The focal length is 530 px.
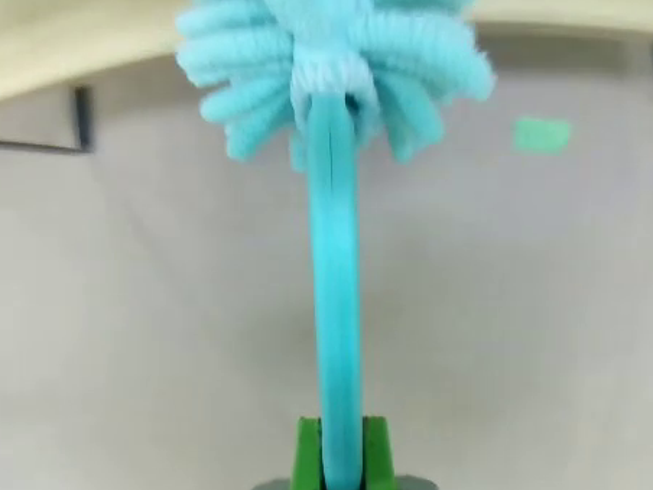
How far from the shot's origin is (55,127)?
33.2cm

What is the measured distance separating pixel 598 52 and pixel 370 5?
0.240 m

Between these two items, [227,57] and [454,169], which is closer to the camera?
[227,57]

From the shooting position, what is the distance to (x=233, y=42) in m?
0.118

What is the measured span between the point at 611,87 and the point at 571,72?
0.090ft

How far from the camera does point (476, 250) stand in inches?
11.98

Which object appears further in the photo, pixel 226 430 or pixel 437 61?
pixel 226 430

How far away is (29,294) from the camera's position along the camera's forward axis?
34.8cm

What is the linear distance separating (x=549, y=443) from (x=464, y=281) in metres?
0.126

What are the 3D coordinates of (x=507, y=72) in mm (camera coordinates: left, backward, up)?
(-107, -291, 103)

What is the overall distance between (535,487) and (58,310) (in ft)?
1.180

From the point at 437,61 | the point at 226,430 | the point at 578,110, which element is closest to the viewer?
the point at 437,61

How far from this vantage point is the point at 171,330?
335 mm

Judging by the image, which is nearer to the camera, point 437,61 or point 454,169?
point 437,61

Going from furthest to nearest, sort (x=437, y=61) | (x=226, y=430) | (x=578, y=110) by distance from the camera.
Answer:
(x=226, y=430)
(x=578, y=110)
(x=437, y=61)

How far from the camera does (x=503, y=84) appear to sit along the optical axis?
29.2 centimetres

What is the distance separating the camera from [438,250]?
1.009 ft

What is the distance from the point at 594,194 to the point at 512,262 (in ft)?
0.219

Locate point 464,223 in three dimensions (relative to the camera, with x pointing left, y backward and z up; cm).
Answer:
(-8.1, -30.4, 1.4)

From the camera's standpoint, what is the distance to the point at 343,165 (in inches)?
4.56

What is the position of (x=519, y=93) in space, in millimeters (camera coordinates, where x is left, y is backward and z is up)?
(-114, -291, 91)

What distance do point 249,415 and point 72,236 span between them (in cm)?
17.4

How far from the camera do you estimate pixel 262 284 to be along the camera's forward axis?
32.4 cm
